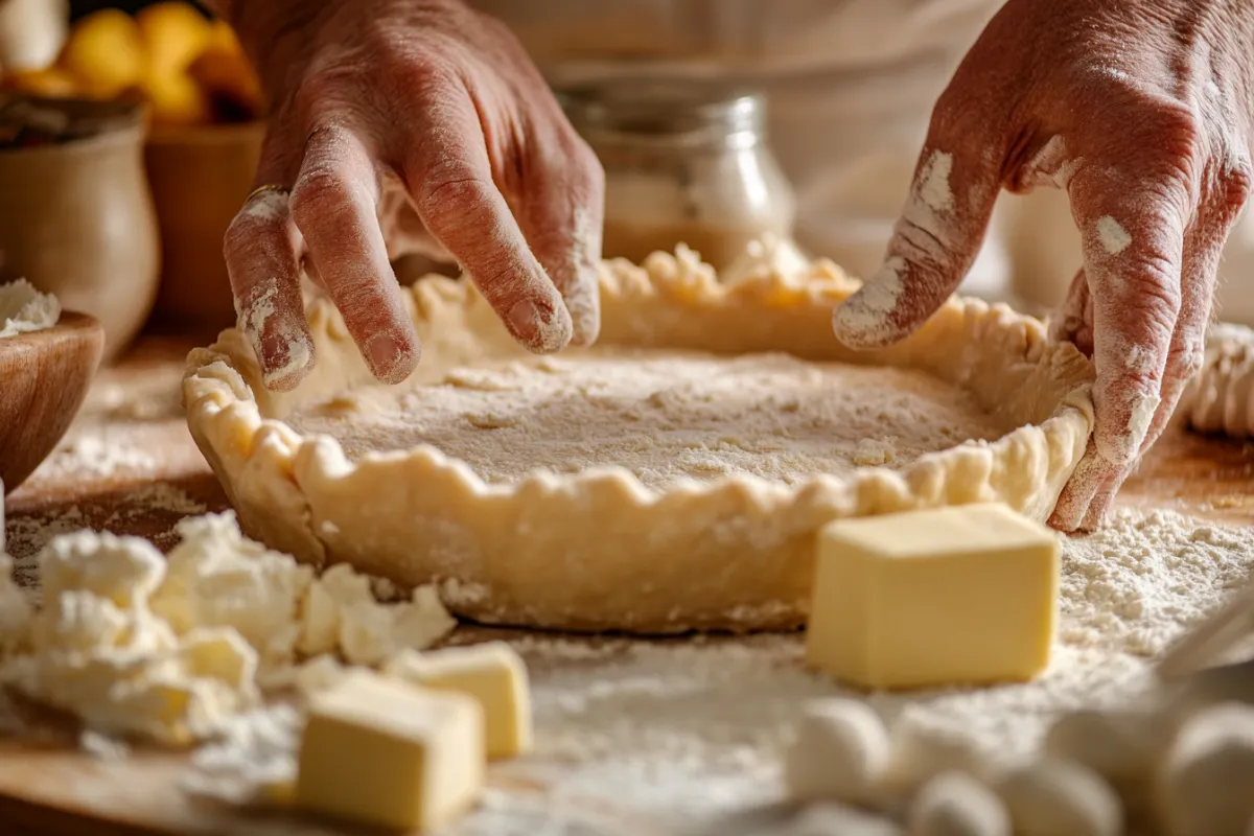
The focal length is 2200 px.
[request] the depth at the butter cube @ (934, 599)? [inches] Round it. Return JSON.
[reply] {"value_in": 20}
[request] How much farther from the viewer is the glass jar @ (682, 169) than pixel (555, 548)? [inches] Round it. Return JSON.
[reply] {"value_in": 11}
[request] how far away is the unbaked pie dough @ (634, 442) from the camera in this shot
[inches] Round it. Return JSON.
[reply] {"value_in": 24}
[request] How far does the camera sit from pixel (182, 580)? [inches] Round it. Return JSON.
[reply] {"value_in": 20}
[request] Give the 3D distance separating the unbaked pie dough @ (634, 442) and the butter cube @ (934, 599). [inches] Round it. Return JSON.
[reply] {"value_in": 5}
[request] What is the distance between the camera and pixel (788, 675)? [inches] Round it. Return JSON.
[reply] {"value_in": 21}
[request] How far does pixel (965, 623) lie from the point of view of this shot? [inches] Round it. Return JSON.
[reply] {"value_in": 20}
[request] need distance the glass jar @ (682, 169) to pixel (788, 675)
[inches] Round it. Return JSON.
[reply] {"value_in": 12}
